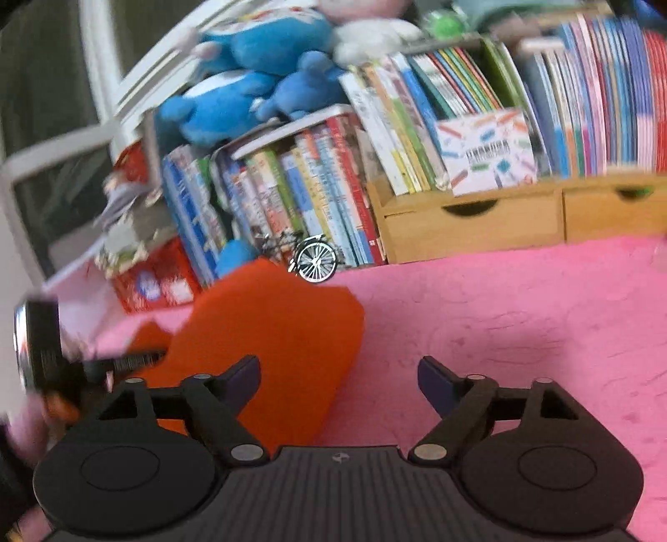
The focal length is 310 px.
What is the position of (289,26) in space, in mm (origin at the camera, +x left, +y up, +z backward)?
(72, 364, -321)

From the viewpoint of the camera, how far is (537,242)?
33.6cm

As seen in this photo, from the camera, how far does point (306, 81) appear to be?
373 millimetres

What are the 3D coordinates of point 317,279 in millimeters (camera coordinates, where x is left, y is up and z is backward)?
(36, 11, -477)

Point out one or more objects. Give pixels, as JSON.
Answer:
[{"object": "garment", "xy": [271, 325]}]

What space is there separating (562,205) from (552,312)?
0.156m

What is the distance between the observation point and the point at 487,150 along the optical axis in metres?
0.313

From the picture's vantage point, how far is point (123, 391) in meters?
0.073

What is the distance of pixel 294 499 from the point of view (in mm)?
43

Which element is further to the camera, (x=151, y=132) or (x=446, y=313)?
(x=151, y=132)

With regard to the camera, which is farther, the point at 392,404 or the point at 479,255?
the point at 479,255

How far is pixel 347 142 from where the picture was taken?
1.226 ft

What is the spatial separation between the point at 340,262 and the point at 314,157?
0.165m

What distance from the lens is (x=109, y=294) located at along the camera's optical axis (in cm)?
66.8

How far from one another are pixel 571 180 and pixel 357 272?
327 millimetres

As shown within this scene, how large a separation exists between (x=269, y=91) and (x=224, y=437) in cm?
49.4

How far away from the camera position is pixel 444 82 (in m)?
0.346

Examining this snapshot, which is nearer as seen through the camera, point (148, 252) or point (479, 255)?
point (479, 255)
